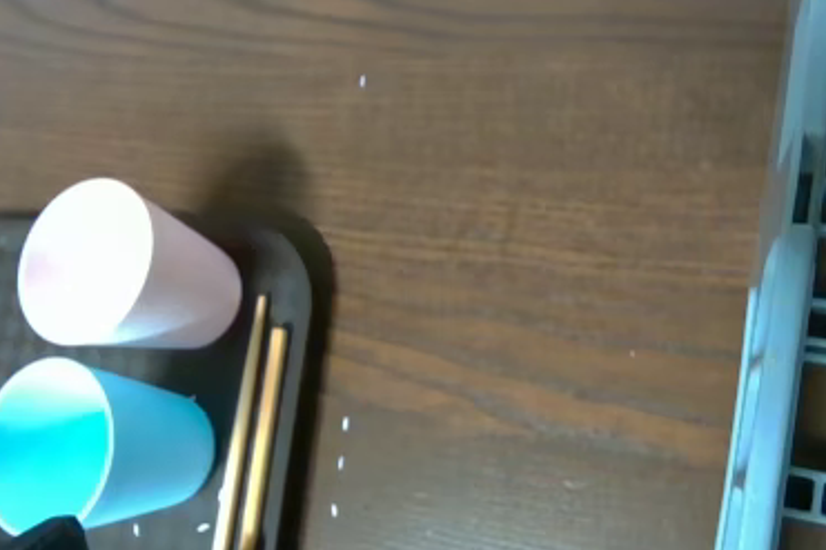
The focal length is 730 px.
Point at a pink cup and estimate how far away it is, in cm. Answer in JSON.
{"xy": [130, 281], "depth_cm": 32.0}
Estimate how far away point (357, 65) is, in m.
0.403
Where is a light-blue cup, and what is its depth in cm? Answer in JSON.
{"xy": [61, 426], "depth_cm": 34.5}
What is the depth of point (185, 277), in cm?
34.2
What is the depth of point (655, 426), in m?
0.313
